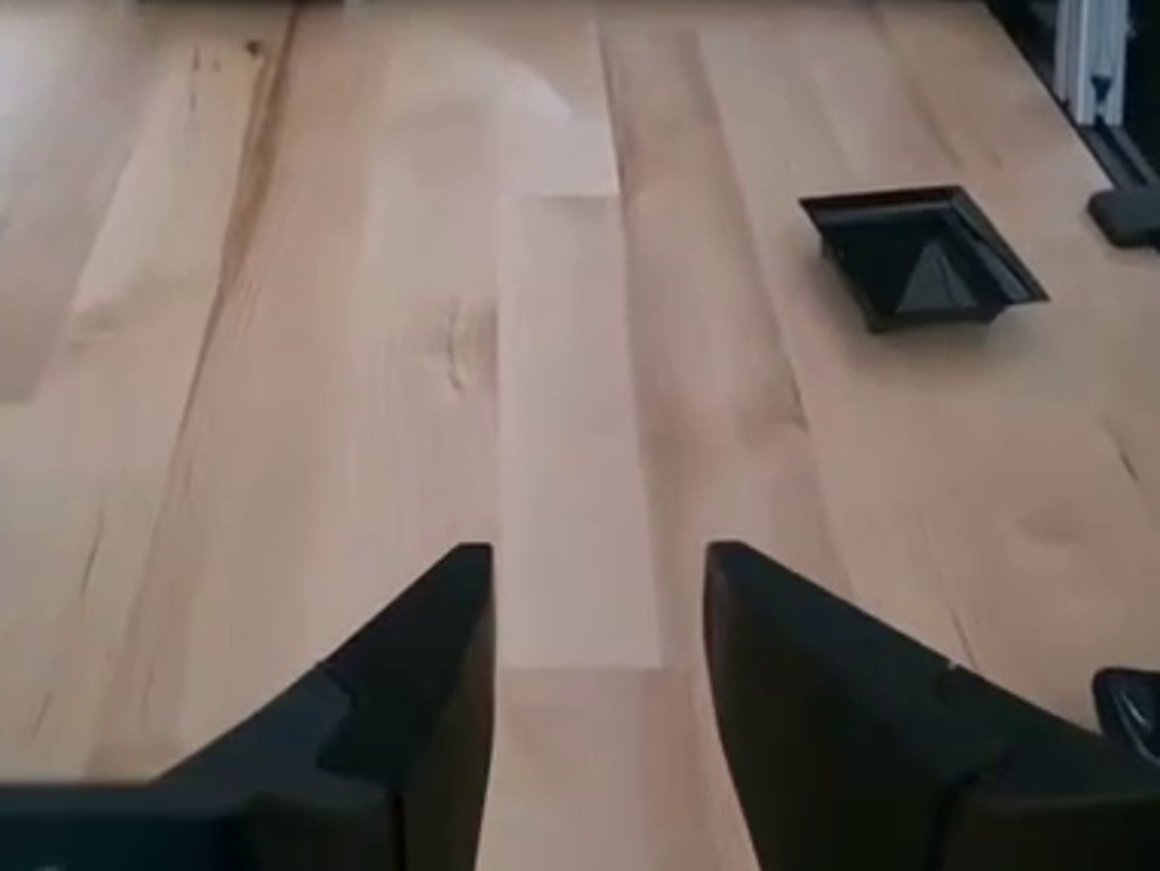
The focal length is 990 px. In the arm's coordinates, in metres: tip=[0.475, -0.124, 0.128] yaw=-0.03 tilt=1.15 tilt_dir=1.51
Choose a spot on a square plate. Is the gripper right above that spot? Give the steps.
Square plate: pixel (920, 254)
Spot straight below the gripper: below the image
Offset right in the image ≈ 0.131 m
Offset up in the image ≈ 0.211 m
Image right, in the arm's axes = (cos(yaw), sin(yaw)) = (cos(-0.03), sin(-0.03)) = (1.000, -0.030)
Image up, in the arm's axes = (-sin(yaw), cos(yaw)) = (0.030, 1.000)
Move = offset right × image right + offset up × image up = 0.131 × (1.000, -0.030) + 0.211 × (0.030, 1.000) = (0.137, 0.207) m
Target = tip + move = (0.475, -0.124) + (0.137, 0.207) = (0.612, 0.083) m
Length of the move = √(0.137² + 0.207²) = 0.248 m
Lined up (within 0.02 m)? 0.248 ≥ 0.02, so no
